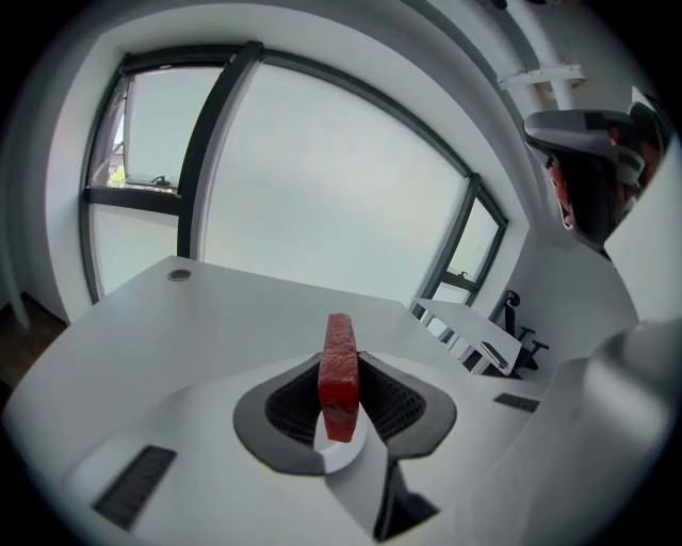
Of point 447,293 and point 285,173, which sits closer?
point 285,173

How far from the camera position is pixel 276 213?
1.803 ft

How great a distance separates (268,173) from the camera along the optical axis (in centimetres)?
47.7

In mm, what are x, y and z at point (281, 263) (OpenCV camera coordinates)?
(-243, -39, 624)

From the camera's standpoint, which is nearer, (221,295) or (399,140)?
(221,295)

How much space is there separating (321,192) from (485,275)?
1331 mm

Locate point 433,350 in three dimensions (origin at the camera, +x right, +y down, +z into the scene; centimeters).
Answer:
(25.2, 21.3, 38.7)

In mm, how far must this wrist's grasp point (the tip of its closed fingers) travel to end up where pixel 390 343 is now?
309

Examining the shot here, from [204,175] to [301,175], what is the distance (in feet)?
1.156

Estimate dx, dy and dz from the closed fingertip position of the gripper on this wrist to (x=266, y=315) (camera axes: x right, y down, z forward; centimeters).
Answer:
(-17.2, 3.7, 21.6)

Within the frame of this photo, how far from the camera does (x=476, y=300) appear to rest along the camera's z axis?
107.9 cm

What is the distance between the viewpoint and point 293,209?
55.9 centimetres

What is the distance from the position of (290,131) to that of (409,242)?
0.682m

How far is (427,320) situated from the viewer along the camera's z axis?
73.0 centimetres

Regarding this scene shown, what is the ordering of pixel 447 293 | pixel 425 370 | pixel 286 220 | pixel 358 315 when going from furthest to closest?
pixel 447 293
pixel 286 220
pixel 358 315
pixel 425 370

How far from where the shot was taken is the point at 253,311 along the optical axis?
318mm

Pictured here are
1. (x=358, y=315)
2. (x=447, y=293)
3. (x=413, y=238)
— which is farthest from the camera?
(x=447, y=293)

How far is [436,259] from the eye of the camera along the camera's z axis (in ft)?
2.725

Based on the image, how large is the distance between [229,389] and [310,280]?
52.9cm

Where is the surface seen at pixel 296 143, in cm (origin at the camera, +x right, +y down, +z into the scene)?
(-15.8, -45.4, 46.0)

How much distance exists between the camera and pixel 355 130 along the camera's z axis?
487mm

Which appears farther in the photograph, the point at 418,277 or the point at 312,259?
the point at 418,277

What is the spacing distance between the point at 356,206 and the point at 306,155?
266 millimetres

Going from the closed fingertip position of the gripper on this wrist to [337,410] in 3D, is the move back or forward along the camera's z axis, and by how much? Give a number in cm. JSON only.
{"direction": "back", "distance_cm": 4.1}

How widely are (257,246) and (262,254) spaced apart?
0.117 feet

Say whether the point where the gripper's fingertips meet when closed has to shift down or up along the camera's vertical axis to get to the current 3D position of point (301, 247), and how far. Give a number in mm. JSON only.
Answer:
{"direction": "up", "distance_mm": 155}

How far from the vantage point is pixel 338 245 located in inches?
25.65
